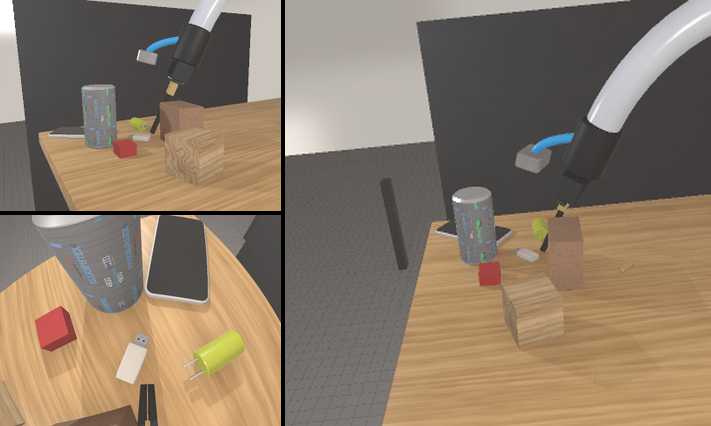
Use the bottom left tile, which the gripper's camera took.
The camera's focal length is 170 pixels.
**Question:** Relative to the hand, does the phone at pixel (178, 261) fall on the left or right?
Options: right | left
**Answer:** right

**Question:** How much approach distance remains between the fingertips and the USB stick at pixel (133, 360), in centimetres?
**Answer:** 1.2 centimetres.

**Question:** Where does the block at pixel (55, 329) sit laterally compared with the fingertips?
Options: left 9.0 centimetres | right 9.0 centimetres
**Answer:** left 9.0 centimetres

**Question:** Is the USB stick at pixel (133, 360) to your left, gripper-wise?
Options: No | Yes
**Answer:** Yes

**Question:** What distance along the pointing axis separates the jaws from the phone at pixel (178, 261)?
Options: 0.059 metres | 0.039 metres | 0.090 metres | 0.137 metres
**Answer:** 0.059 metres

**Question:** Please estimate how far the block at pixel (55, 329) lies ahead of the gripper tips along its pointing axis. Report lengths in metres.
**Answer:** 0.012 metres.

